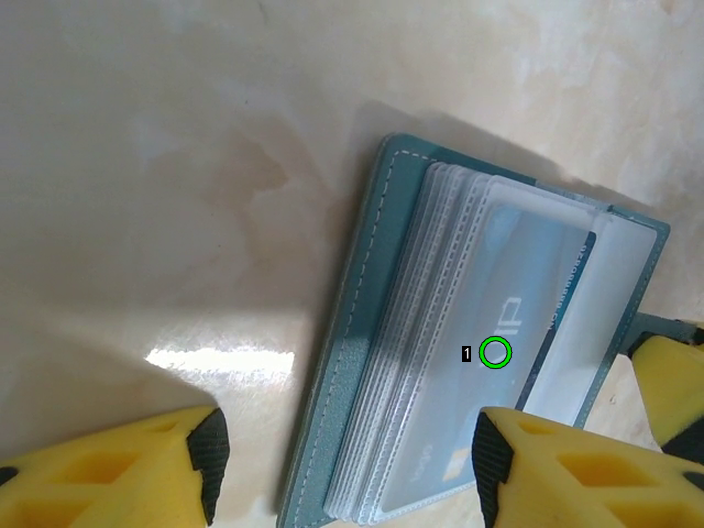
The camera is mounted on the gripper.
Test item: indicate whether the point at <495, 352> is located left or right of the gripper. Right, no doubt.
